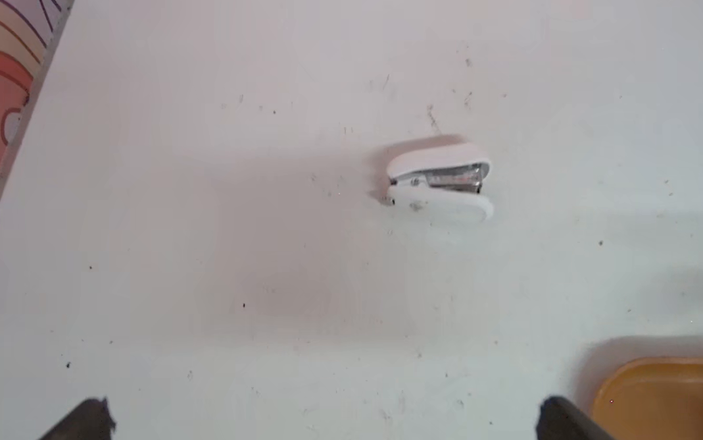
How far does the camera sit from the spot at pixel (140, 265) in centimetres? -> 27.5
If I'm looking through this camera, how far away is the small white stapler @ (438, 188) in centimetres? -> 25.3
What's the as-the-crow-flies distance from the tray @ (659, 404) to the small white stapler @ (438, 188) in centimetres? -> 13.8
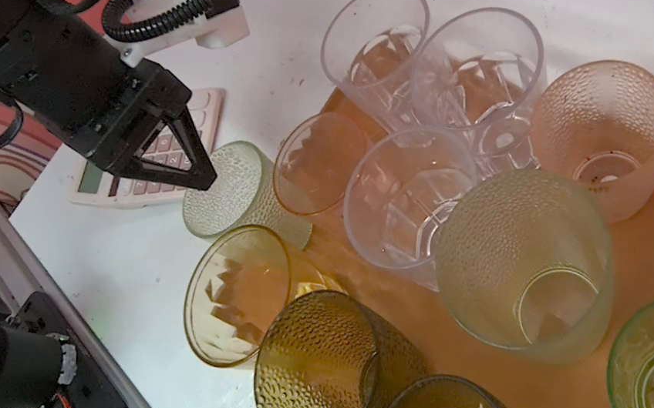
How far does the camera sit from the spot at pixel (232, 398) in centimetres? -> 42.5
If I'm looking through this camera, how far away is the spot at pixel (389, 303) in centimetres? -> 37.4
What's the as-the-crow-flies distance from the spot at pixel (315, 103) to the spot at pixel (232, 398) in centimetres? -> 25.0
